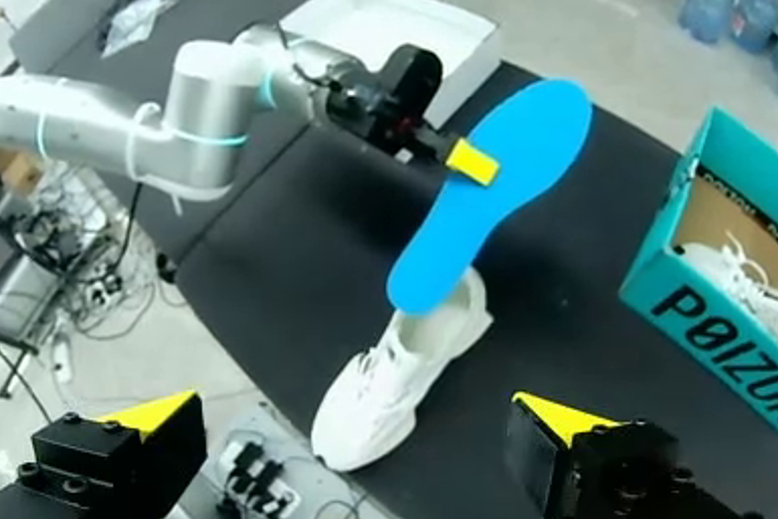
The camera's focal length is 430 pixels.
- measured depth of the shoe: 42.8 cm
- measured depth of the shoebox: 38.5 cm
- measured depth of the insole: 35.8 cm
